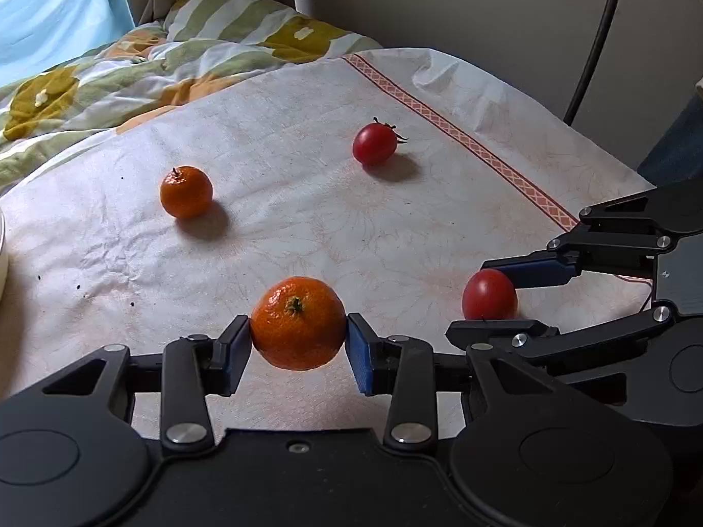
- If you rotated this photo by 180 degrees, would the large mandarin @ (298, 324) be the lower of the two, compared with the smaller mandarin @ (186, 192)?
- no
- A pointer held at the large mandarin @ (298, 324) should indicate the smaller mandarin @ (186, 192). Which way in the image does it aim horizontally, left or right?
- left
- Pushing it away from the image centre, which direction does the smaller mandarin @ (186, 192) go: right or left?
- left
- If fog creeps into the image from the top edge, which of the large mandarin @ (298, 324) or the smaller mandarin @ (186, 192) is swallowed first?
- the smaller mandarin
